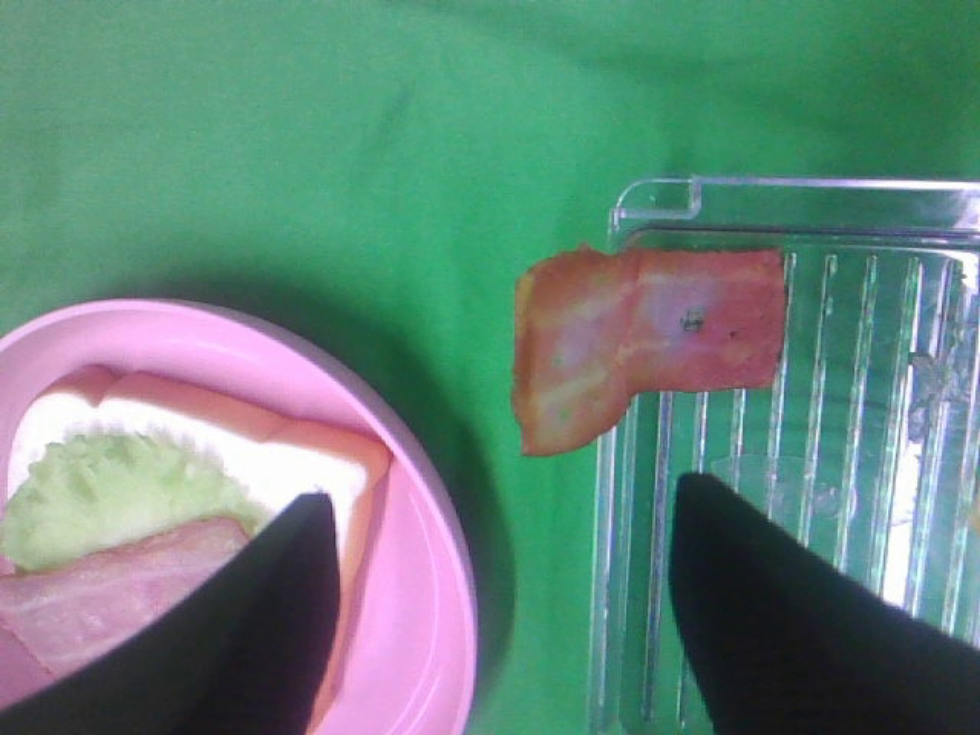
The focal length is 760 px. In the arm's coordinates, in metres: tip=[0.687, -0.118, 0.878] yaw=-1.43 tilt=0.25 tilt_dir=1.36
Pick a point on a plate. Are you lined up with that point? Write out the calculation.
Plate: at (409, 666)
Going straight down, the gripper lands at: (533, 436)
Gap right in the image ≈ -0.053 m
Gap up in the image ≈ -0.125 m
Image right, in the arm's axes = (cos(yaw), sin(yaw)) = (cos(-1.43), sin(-1.43)) = (0.140, -0.990)
Image up, in the arm's axes = (-sin(yaw), cos(yaw)) = (0.990, 0.140)
Move = gap right * image right + gap up * image up = -0.053 * (0.140, -0.990) + (-0.125) * (0.990, 0.140) = (-0.131, 0.035) m
Goal = tip + move = (0.687, -0.118) + (-0.131, 0.035) = (0.556, -0.083) m
Length of the move = sqrt((-0.131)^2 + 0.035^2) = 0.136 m
Lined up (within 0.02 m)? 0.136 >= 0.02, so no
